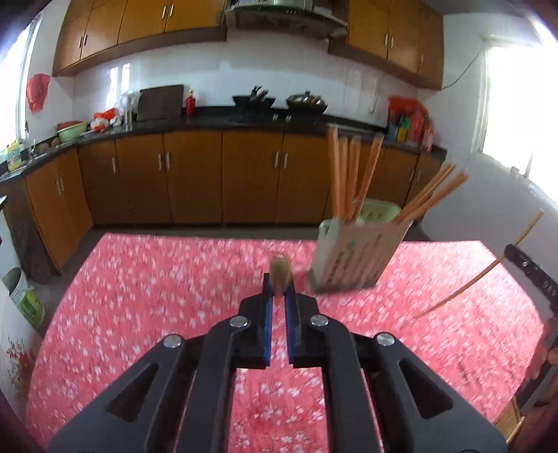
- pixel column 190, row 350 depth: 7 cm
- further back: pixel column 322, row 96 or pixel column 316, row 99: Pixel column 322, row 96
- pixel column 398, row 194 behind pixel column 309, row 135 (depth): 37 cm
- pixel column 177, row 177 to pixel column 309, row 135 straight line: 89 cm
